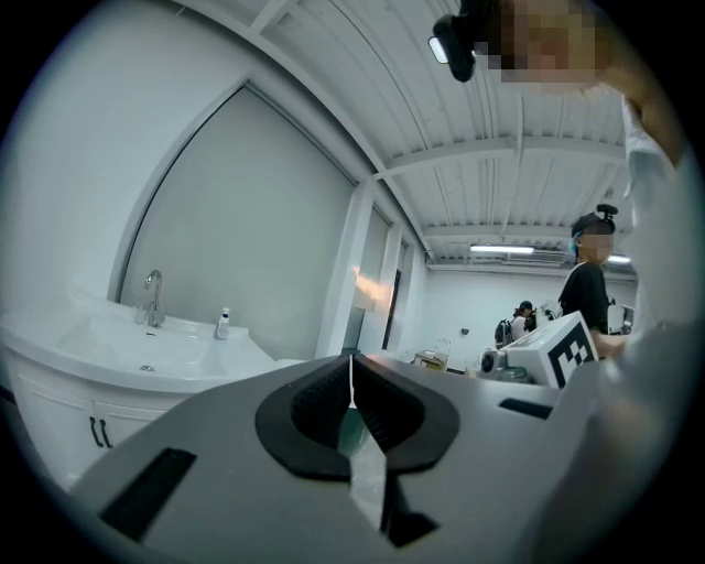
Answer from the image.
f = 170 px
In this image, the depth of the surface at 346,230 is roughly 1.69 m.
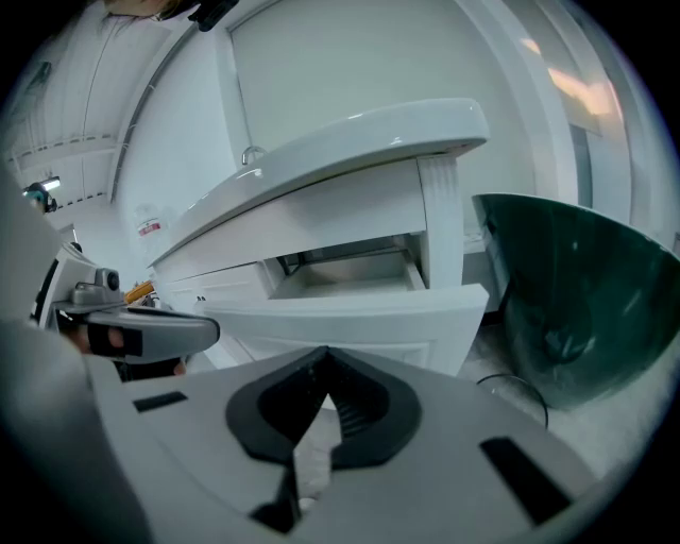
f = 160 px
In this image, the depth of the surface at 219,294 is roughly 0.35 m.
